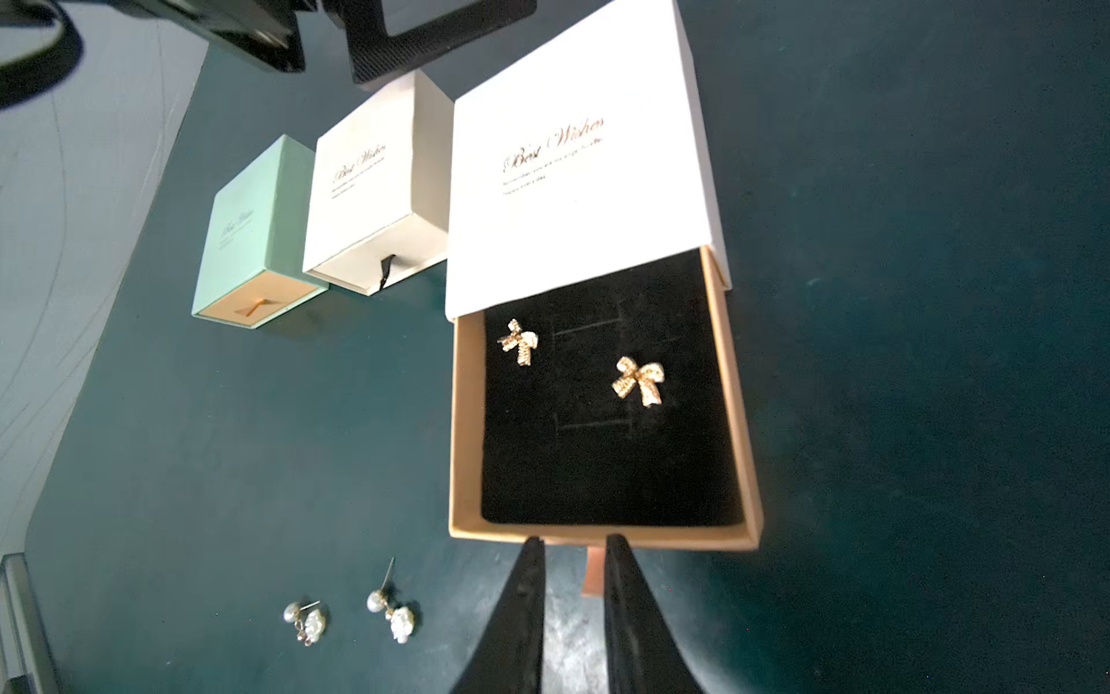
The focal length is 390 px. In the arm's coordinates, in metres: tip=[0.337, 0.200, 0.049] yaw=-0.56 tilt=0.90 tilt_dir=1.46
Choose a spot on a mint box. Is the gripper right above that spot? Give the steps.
Mint box: pixel (252, 283)
Going straight down, the gripper lands at: (576, 568)
Offset right in the picture ≈ -0.218 m
Offset up in the picture ≈ 0.124 m
Picture right, in the arm's axes = (cos(yaw), sin(yaw)) = (cos(-0.56), sin(-0.56)) = (0.847, -0.531)
Picture up, in the arm's axes = (-sin(yaw), cos(yaw)) = (0.531, 0.847)
Move = offset right × picture right + offset up × picture up = -0.218 × (0.847, -0.531) + 0.124 × (0.531, 0.847) = (-0.119, 0.221) m
Goal = tip + move = (0.337, 0.200) + (-0.119, 0.221) = (0.218, 0.421) m
Distance to move = √((-0.119)² + 0.221²) = 0.251 m
Lined up (within 0.02 m)? 0.251 ≥ 0.02, so no
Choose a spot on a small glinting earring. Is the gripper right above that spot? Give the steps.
Small glinting earring: pixel (522, 340)
Going straight down, the gripper lands at: (576, 568)
Offset right in the picture ≈ -0.030 m
Offset up in the picture ≈ 0.064 m
Picture right, in the arm's axes = (cos(yaw), sin(yaw)) = (cos(-0.56), sin(-0.56)) = (0.847, -0.531)
Picture up, in the arm's axes = (-sin(yaw), cos(yaw)) = (0.531, 0.847)
Move = offset right × picture right + offset up × picture up = -0.030 × (0.847, -0.531) + 0.064 × (0.531, 0.847) = (0.009, 0.070) m
Goal = tip + move = (0.337, 0.200) + (0.009, 0.070) = (0.346, 0.270) m
Distance to move = √(0.009² + 0.070²) = 0.071 m
Lined up (within 0.02 m)? 0.071 ≥ 0.02, so no
